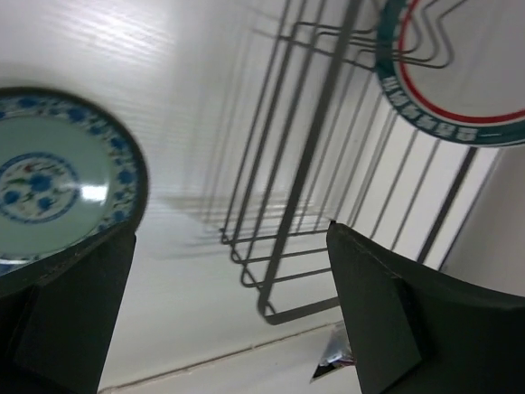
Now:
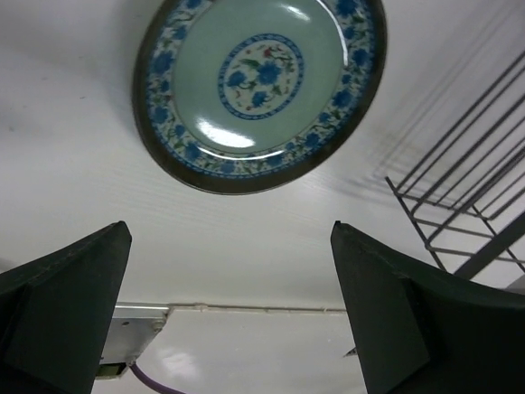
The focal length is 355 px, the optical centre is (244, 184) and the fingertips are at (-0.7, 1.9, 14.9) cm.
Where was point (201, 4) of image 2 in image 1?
out of view
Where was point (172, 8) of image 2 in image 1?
out of view
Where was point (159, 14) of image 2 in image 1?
out of view
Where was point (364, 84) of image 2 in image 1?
[134, 161]
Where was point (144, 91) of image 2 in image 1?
out of view
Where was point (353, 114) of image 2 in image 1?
[141, 185]
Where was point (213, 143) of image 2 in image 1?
[21, 251]
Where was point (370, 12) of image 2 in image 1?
[95, 113]
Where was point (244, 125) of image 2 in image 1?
[44, 227]
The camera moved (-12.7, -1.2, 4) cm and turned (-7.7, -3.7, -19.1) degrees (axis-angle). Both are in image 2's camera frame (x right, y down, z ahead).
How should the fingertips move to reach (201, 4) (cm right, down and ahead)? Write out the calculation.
In image 1: out of view, so can't triangulate
Depth ~ 16.6 cm
Right of the camera = (x - centre x) * depth / focal length = (201 - 244) * 16.6 / 355 = -2.0 cm
Down from the camera = (y - centre y) * depth / focal length = (4 - 184) * 16.6 / 355 = -8.4 cm
Offset = (right, down, depth) - fingertips = (-2.0, -8.4, 16.6) - (-0.7, 1.9, 14.9) = (-1.3, -10.3, 1.7) cm
Between the fingers? no
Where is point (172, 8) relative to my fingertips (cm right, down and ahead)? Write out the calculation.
In image 1: out of view, so can't triangulate
Depth ~ 15.5 cm
Right of the camera = (x - centre x) * depth / focal length = (172 - 244) * 15.5 / 355 = -3.1 cm
Down from the camera = (y - centre y) * depth / focal length = (8 - 184) * 15.5 / 355 = -7.7 cm
Offset = (right, down, depth) - fingertips = (-3.1, -7.7, 15.5) - (-0.7, 1.9, 14.9) = (-2.4, -9.6, 0.6) cm
Between the fingers? no
